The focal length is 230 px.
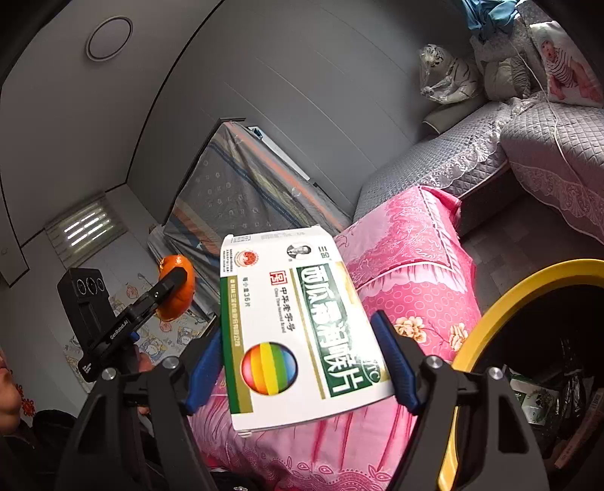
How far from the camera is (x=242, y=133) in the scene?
156.4cm

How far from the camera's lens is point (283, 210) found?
68.25 inches

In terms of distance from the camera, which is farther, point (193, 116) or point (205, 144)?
point (193, 116)

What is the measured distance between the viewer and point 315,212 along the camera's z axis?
1.680m

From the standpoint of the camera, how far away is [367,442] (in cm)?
16.6

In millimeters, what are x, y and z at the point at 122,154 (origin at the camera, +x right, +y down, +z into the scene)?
(-2505, -1432, 2274)

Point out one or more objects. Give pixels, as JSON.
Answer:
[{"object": "bin", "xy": [502, 306]}]

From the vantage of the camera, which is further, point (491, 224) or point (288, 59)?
point (288, 59)

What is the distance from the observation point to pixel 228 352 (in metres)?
0.087

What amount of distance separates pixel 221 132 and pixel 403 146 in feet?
4.883

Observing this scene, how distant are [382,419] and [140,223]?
3.648 metres

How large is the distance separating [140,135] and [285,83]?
86.07 inches

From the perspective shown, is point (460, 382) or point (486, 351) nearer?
point (460, 382)

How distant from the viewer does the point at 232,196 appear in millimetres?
1798

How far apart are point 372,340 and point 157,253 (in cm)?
311.2

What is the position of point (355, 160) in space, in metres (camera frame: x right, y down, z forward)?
(0.467, -0.840, 1.869)

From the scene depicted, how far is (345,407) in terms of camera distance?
2.95 inches

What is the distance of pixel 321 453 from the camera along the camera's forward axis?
18.4cm
